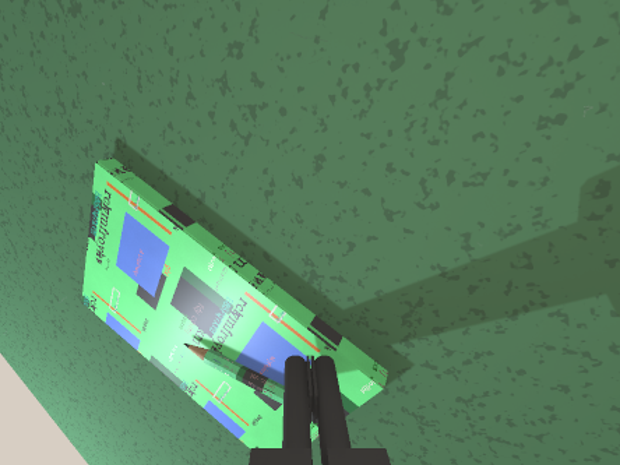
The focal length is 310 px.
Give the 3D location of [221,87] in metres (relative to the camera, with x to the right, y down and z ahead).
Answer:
(-0.041, -0.066, 0.141)

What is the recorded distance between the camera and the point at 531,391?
0.456 feet

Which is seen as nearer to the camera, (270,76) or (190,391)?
(270,76)

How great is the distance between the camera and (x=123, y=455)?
384 millimetres

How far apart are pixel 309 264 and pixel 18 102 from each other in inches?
8.78

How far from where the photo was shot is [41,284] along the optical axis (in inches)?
11.43

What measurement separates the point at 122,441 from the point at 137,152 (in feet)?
1.251

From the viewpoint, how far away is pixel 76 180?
0.208 metres

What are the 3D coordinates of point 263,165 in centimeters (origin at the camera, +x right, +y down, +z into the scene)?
(-2.3, -3.2, 14.8)

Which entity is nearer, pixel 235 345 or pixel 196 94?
pixel 196 94

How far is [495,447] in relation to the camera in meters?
0.158

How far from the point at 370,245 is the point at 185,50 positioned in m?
0.122

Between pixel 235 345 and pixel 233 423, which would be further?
pixel 233 423

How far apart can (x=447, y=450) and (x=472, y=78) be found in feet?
0.597

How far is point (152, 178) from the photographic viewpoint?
0.587 ft

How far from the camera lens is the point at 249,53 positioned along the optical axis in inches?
5.14

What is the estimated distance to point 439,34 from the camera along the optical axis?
0.105 metres
